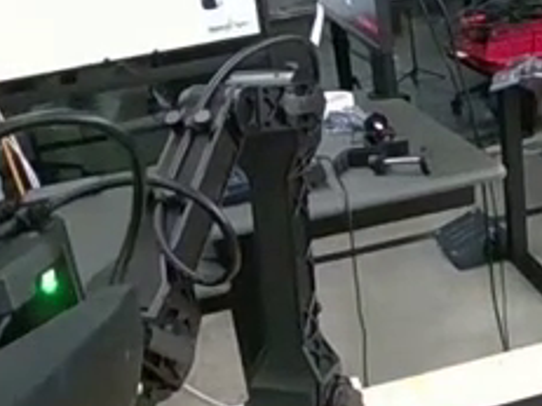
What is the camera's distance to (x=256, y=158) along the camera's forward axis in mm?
579

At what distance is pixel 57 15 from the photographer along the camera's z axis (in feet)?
9.840

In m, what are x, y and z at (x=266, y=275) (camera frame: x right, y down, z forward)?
(-0.002, 0.058, 0.614)

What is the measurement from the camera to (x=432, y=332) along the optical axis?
8.131 feet

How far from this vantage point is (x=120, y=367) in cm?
9.6

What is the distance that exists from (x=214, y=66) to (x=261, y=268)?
8.675 ft

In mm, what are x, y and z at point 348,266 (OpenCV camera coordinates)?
(313, 249, 3006)

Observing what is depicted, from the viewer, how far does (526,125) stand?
366.5 centimetres

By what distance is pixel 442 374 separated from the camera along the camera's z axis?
88.3 cm

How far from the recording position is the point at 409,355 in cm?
237.4

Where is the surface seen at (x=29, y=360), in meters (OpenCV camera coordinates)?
(-0.025, 0.016, 0.082)

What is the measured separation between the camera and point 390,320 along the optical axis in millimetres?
2588

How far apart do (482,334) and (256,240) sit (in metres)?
1.978

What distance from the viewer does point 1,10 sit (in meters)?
2.962
